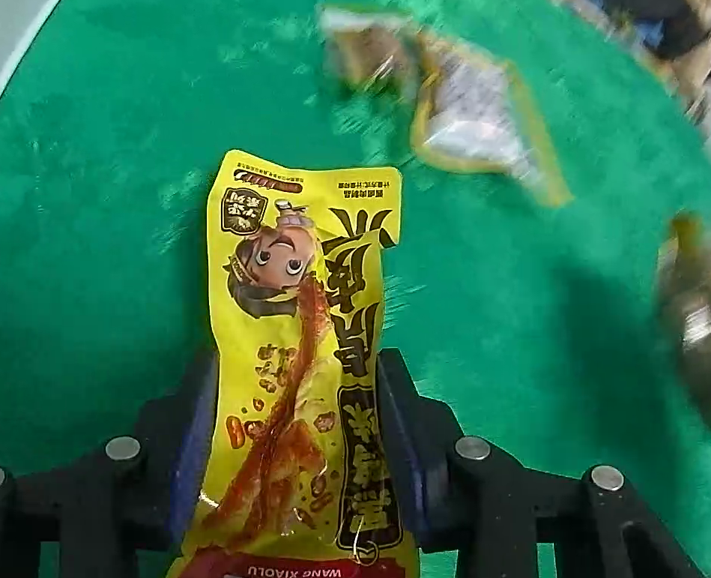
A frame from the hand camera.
**Question:** Given the spot at pixel [652, 404] and the spot at pixel [145, 71], return the one farther from the camera. Reply in plain English.
**Answer:** Farther: the spot at pixel [652, 404]

**Question:** Does the gap between the lens and the spot at pixel [240, 334] exceed 6 cm?
**Answer:** yes

**Question:** Determine whether the spot at pixel [6, 127] is positioned farther from the camera than the spot at pixel [452, 258].
**Answer:** no

**Question:** What distance separates the spot at pixel [125, 487] from the camera? Reply in plain English.
**Answer:** It's roughly 6.7 cm from the lens.

**Question:** Let me know the depth of the spot at pixel [624, 107]. Reply in plain English.
**Answer:** Somewhere near 44.6 cm.

**Question:** How far is the spot at pixel [652, 404] from the spot at pixel [145, 71]? Reply in plain English.
**Answer:** About 34.5 cm apart.

**Question:** How far apart are the spot at pixel [6, 127] and the spot at pixel [624, 107] in real space, point to point? Reply in plain English.
**Answer:** Looks like 57.3 cm.

